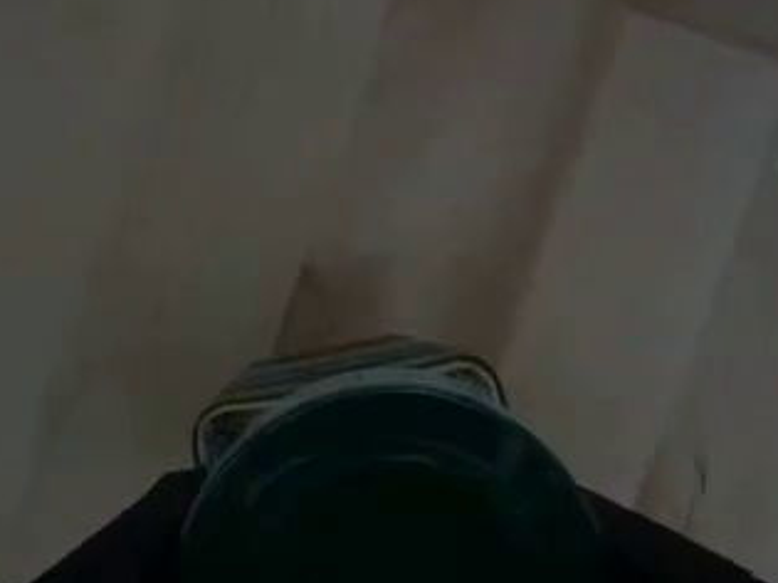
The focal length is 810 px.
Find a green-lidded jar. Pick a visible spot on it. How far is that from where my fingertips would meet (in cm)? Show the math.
Where the fingertips would meet: at (386, 509), depth: about 10.9 cm
Green-lidded jar: at (389, 569), depth: about 8.1 cm
Ahead = object depth - fingertip depth = 8.1 - 10.9 = -2.8 cm
Right of the fingertips: about -0.2 cm
Down from the fingertips: about 0.1 cm
Distance = sqrt(ahead^2 + right^2 + down^2) = sqrt((-2.8)^2 + (-0.2)^2 + 0.1^2) = 2.8 cm
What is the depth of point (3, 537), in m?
0.188
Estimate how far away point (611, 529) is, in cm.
8.7
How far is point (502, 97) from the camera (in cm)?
18.1
